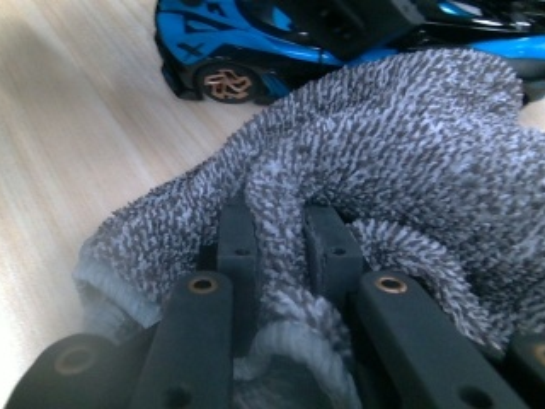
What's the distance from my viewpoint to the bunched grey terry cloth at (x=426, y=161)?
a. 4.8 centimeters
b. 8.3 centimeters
b.
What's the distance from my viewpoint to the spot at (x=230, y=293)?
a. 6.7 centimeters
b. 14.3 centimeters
a.
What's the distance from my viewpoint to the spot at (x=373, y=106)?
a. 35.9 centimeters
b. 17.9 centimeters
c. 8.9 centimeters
c.
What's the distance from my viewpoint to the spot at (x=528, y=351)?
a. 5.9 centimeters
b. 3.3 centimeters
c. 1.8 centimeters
a.
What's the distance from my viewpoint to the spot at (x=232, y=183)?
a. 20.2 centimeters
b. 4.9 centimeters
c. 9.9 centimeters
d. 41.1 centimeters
c.
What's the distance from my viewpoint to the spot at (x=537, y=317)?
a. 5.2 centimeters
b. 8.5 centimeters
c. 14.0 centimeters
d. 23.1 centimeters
b.
